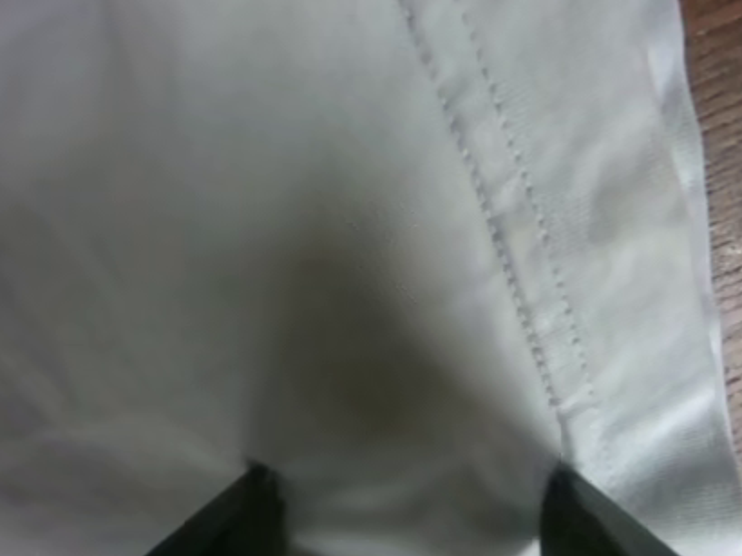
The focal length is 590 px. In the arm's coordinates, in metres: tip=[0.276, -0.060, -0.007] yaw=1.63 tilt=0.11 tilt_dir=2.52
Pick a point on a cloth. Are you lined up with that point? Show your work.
Cloth: pixel (274, 203)
Where the gripper would land: (408, 488)
Offset right in the picture ≈ -0.019 m
Offset up in the picture ≈ 0.047 m
Picture right, in the arm's axes = (cos(yaw), sin(yaw)) = (cos(1.63), sin(1.63)) = (-0.059, 0.998)
Picture up, in the arm's axes = (-sin(yaw), cos(yaw)) = (-0.998, -0.059)
Move = offset right · picture right + offset up · picture up = -0.019 · (-0.059, 0.998) + 0.047 · (-0.998, -0.059) = (-0.046, -0.022) m
New position = tip + move = (0.276, -0.060) + (-0.046, -0.022) = (0.230, -0.082) m
Length of the move = √((-0.046)² + (-0.022)²) = 0.051 m
Lined up (within 0.02 m)? 0.051 ≥ 0.02, so no
